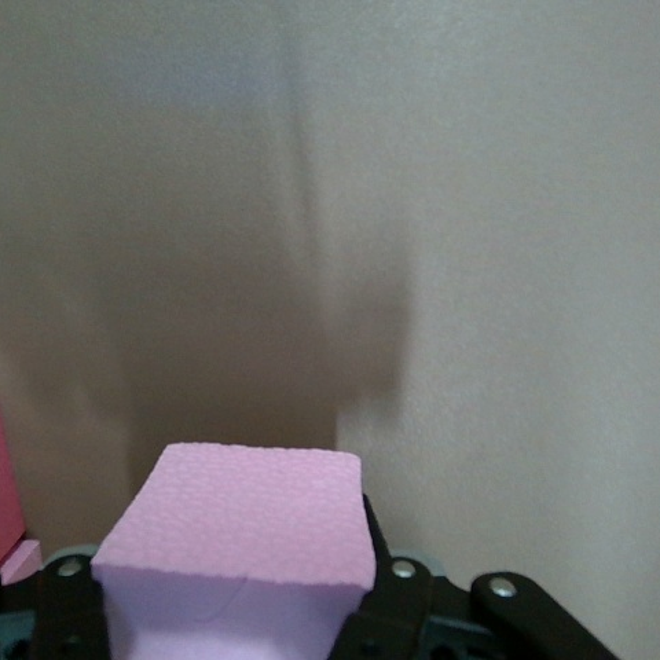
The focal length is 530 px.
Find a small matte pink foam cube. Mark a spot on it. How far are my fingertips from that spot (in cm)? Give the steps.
Where the fingertips would meet: pixel (255, 537), depth ~ 16.4 cm
Small matte pink foam cube: pixel (237, 557), depth ~ 10.7 cm
Ahead = object depth - fingertip depth = 10.7 - 16.4 = -5.7 cm
Right of the fingertips ~ 0.0 cm
Down from the fingertips ~ -1.8 cm
Distance = sqrt(ahead**2 + right**2 + down**2) = sqrt((-5.7)**2 + 0.0**2 + (-1.8)**2) = 6.0 cm
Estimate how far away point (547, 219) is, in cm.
16.2
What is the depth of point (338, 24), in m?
0.152
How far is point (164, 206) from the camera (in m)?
0.168
